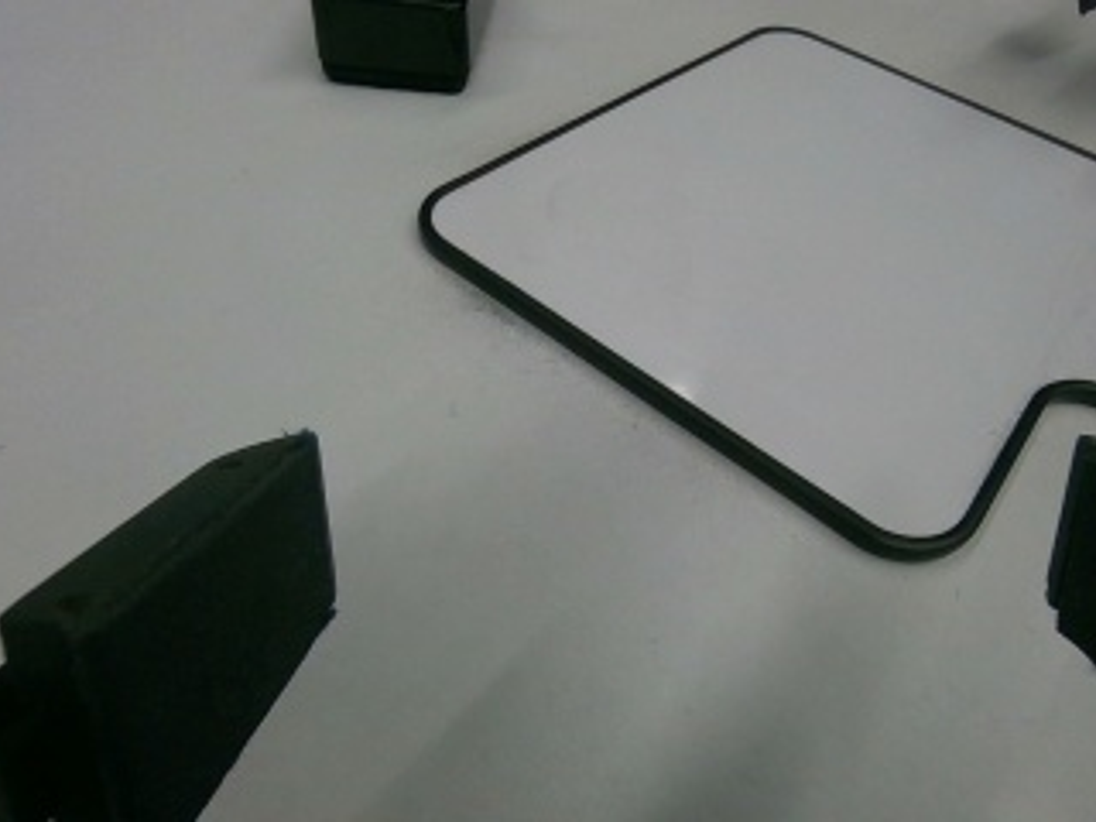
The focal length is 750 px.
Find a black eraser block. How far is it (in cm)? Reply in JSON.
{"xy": [395, 42], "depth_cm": 23.9}
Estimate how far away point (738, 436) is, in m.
0.17
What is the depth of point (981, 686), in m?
0.14
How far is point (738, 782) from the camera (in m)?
0.12
